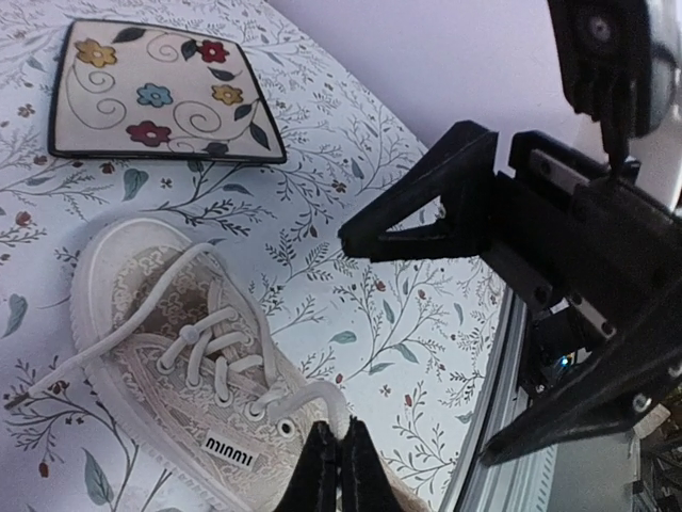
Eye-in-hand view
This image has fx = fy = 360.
In terms of distance to the camera, between the spot at (635, 270) and the spot at (93, 93) the larger belongs to the spot at (93, 93).
From the viewpoint of this photo, the spot at (128, 98) is 27 centimetres away.
Looking through the camera, the spot at (274, 174) is about 33 centimetres away.
Judging by eye, the spot at (377, 47) is 57 centimetres from the camera.
The spot at (546, 333) has a depth from the camera of 43 centimetres.
Relative to the camera, the spot at (356, 478) sits at a depth of 7 centimetres.
Straight-line distance, the spot at (356, 478) to the spot at (635, 270): 10 centimetres.
